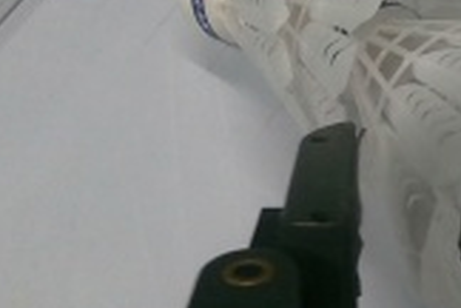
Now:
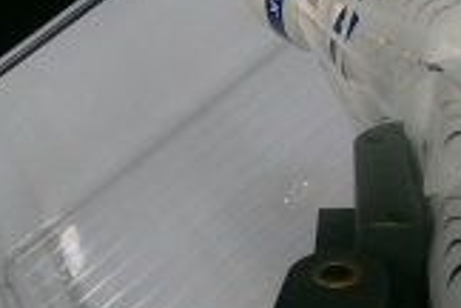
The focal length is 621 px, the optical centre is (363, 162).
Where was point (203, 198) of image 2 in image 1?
out of view
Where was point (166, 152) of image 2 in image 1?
out of view
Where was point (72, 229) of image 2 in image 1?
out of view
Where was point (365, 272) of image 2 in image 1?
on the gripper
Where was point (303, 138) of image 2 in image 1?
out of view
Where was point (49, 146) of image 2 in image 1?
out of view
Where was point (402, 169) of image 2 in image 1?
on the gripper
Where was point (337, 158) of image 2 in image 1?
out of view
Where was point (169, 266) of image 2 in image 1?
out of view
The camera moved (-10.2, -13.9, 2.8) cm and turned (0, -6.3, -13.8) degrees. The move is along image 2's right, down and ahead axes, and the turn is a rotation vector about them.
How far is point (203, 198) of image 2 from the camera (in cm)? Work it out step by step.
Same point in image 1: out of view, so can't triangulate
Depth by eye ≈ 26.8 cm
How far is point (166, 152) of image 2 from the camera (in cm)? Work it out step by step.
Same point in image 1: out of view, so can't triangulate
Depth by eye ≈ 28.7 cm
